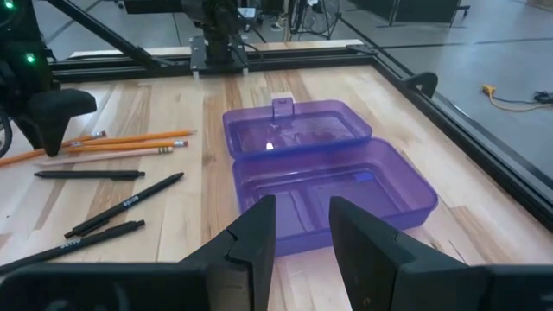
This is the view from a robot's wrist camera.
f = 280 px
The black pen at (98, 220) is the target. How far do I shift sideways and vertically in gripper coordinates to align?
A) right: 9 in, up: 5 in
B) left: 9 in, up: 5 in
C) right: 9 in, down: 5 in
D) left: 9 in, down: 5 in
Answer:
D)
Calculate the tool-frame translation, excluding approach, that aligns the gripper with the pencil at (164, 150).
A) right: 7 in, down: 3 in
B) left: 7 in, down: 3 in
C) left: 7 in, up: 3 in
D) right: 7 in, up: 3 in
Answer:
B)
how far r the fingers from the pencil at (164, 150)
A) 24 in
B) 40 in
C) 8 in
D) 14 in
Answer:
D)
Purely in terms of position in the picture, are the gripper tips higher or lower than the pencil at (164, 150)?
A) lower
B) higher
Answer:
A)
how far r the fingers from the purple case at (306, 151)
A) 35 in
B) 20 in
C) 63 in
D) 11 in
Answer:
D)
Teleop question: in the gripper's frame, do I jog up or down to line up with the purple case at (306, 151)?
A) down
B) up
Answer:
A)
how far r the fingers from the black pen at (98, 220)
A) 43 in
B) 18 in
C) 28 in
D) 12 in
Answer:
D)
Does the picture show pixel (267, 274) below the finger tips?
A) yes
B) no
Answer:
A)
